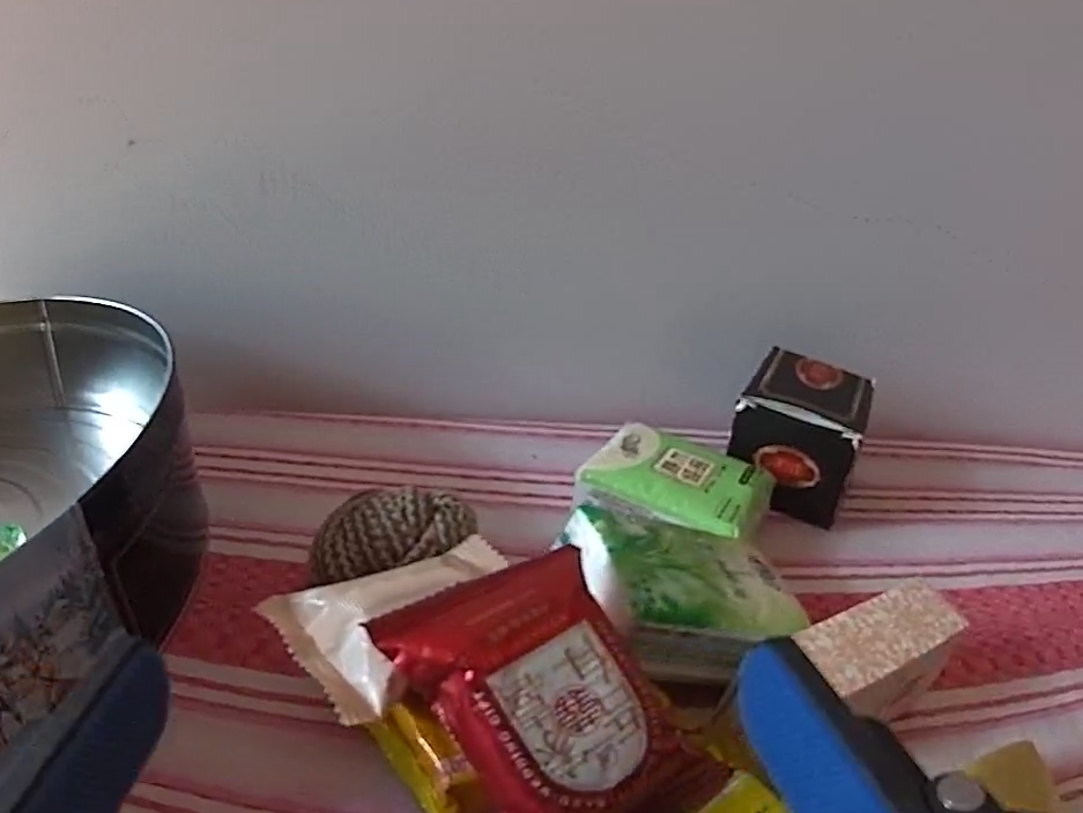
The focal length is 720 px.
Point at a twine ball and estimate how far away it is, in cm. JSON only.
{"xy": [398, 529], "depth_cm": 22.4}
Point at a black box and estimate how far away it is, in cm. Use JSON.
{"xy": [802, 436], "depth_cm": 26.6}
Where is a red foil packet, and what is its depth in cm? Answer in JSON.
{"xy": [565, 708], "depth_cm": 14.9}
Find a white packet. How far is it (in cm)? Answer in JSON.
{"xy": [346, 638], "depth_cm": 17.2}
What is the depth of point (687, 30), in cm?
25.3
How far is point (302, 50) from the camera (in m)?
0.268
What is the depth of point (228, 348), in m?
0.343
